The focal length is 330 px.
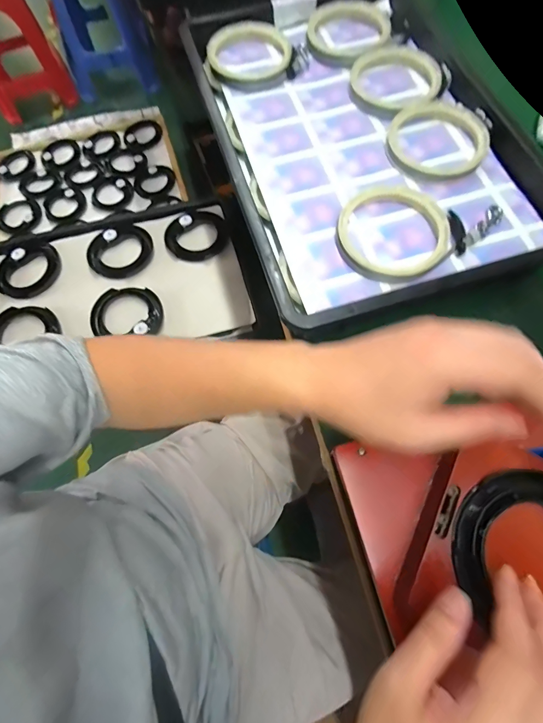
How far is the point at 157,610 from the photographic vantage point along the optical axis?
334 mm

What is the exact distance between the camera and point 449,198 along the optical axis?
0.41m

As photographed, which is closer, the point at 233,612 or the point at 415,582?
the point at 415,582

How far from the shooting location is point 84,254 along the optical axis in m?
0.69

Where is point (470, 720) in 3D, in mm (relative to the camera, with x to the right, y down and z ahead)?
(105, 189, 174)

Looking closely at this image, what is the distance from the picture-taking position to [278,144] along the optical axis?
45.3cm

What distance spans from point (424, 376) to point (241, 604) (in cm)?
40.5

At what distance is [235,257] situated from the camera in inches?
27.32

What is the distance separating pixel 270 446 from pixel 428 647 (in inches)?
13.64

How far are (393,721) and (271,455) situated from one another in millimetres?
359

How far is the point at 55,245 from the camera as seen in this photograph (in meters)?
0.71

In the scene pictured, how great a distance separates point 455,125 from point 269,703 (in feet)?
2.64

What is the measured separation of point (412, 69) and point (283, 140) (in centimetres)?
22.7

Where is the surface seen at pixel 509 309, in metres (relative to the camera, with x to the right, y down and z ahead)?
(0.296, -0.065, 0.412)

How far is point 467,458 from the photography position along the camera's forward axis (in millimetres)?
281

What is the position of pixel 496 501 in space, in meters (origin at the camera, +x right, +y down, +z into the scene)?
(0.181, 0.112, 0.266)

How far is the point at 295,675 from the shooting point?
0.44 metres

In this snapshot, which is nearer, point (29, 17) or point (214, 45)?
point (214, 45)

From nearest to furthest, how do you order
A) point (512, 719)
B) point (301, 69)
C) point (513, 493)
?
point (512, 719) < point (513, 493) < point (301, 69)

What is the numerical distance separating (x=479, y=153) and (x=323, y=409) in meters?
0.41

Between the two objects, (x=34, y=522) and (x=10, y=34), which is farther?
(x=10, y=34)

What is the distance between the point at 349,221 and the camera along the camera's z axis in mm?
396

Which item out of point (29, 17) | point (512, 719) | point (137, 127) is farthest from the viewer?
point (29, 17)
